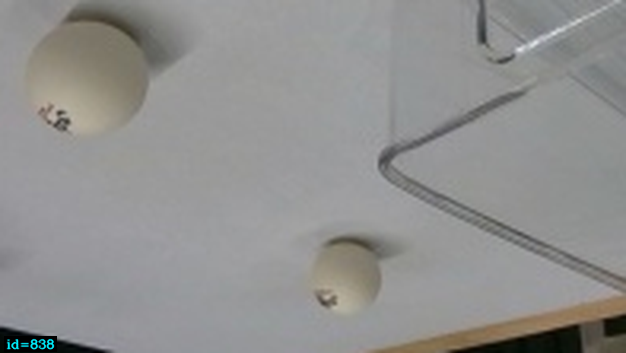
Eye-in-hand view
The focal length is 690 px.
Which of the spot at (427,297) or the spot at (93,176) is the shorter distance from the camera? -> spot at (93,176)
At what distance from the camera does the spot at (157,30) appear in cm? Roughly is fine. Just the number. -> 25
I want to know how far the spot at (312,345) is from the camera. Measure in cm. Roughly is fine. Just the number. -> 61
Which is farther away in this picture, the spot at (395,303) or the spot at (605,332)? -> spot at (605,332)
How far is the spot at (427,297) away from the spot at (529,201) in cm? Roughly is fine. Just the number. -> 29
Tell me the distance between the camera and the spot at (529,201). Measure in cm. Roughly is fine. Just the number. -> 20
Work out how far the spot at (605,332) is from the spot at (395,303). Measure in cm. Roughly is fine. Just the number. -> 155
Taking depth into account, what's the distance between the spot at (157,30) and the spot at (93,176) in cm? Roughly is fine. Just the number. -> 13
